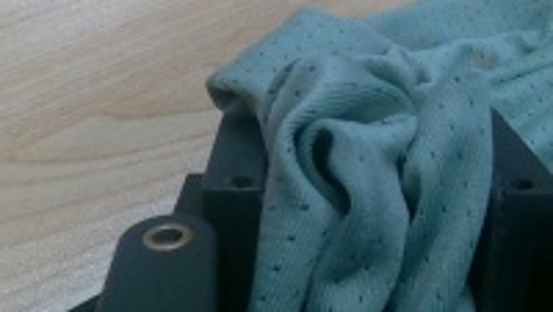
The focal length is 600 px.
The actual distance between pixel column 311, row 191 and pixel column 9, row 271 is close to 0.08 m.
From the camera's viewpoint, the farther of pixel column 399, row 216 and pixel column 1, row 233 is pixel column 1, row 233.
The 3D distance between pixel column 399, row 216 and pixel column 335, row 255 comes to 0.01 m.
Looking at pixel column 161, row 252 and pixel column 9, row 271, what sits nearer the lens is pixel column 161, row 252.
